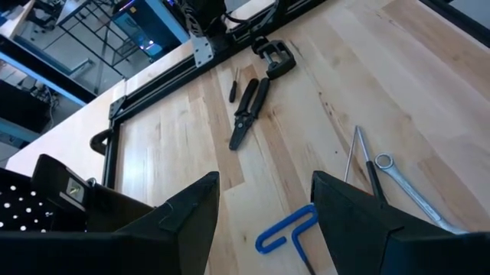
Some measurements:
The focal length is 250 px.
If the gripper were to line up with the silver wrench seen at (388,168), would it shift left or right? Tell me briefly. -> Right.
Forward gap along the gripper's axis between gripper tips and the silver wrench seen at (388,168)? Tell me briefly. -> 19.6 centimetres along the approach axis.
How far from the camera would you say the thin silver shaft seen at (353,144) is? Tell me briefly. -> Its depth is about 36.4 centimetres.
In this picture, the thin silver shaft seen at (353,144) is left of the gripper or right? Tell me briefly. -> Right, I think.
